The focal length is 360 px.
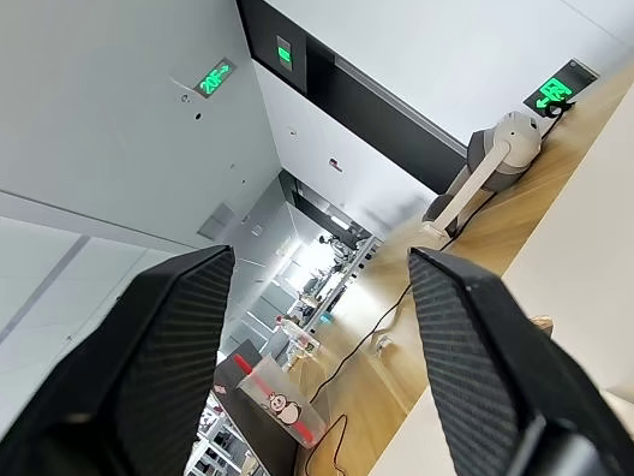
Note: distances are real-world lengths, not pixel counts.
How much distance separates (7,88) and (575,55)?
6.453 feet

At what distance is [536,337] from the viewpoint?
0.06 meters

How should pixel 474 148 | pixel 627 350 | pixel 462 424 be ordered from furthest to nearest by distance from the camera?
pixel 474 148 → pixel 627 350 → pixel 462 424

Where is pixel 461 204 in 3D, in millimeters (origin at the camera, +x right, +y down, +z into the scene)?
(280, -64, 693)

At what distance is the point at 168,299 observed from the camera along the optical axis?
69 millimetres

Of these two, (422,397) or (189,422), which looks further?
(422,397)

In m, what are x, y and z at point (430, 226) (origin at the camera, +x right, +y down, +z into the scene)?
(0.235, -0.024, 0.744)

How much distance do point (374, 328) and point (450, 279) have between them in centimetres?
82.1

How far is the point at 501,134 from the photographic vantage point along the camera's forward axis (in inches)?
25.35

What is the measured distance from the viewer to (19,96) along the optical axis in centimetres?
144.0

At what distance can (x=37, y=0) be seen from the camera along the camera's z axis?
4.213 feet

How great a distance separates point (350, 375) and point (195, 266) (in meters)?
0.76

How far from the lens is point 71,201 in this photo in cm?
196.0

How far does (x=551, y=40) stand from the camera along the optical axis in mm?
1106

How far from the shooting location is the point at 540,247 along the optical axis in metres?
0.41

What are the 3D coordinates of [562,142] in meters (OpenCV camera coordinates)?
(0.416, -0.162, 0.602)

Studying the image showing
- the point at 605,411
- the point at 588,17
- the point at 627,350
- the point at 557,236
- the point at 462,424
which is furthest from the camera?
the point at 588,17

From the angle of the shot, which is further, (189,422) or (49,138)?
(49,138)

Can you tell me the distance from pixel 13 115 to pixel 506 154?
1.77 m

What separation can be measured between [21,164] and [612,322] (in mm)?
2055

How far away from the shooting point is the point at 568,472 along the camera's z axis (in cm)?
4.5

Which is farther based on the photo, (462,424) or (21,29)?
(21,29)

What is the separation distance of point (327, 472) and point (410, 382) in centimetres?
19.3
